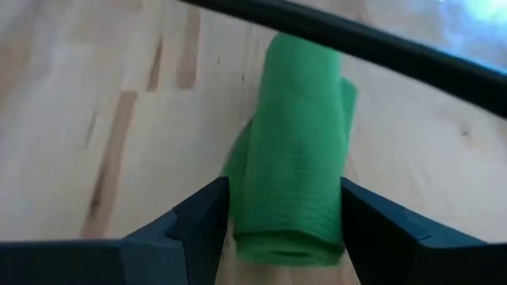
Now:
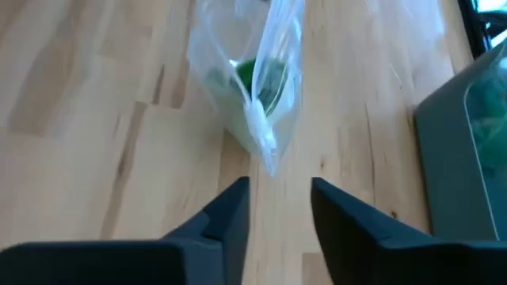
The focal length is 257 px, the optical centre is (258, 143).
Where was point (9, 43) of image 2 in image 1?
out of view
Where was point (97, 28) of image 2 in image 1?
[66, 16]
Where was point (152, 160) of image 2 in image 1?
[151, 176]
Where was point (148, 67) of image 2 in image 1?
[138, 46]
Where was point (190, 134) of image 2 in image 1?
[213, 122]
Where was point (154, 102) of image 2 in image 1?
[150, 87]
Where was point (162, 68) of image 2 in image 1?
[159, 43]
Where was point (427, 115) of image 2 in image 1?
out of view
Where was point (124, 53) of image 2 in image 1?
[103, 36]
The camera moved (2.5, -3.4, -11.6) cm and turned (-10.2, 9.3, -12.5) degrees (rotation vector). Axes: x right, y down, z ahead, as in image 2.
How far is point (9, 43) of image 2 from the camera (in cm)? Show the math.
In image 1: out of view, so can't triangulate
Depth by eye ≈ 22.6 cm
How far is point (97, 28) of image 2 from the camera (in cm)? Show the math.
In image 1: (66, 16)
Lens distortion: small
With the camera's turn undone = (66, 16) rotated by (10.2, -9.3, 12.5) degrees = (5, -133)
Shift in y = -133 − 28 = -161 px
Pixels from centre = -133 − 143 = -276 px
Depth = (focal length × move down − pixels from centre × move ahead) / shift = (257 × (-3.4) − (-276) × (-11.6)) / (-161) = (-873.8 − 3201.6) / (-161) = -4075.4 / (-161) = 25.3 cm
